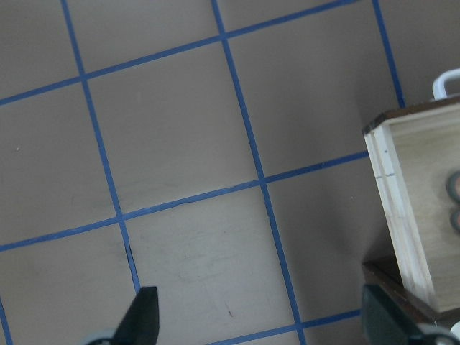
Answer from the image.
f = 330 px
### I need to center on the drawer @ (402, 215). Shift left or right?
right

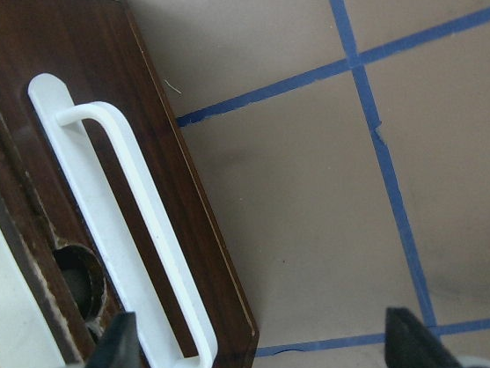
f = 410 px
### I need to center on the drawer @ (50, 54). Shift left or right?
left

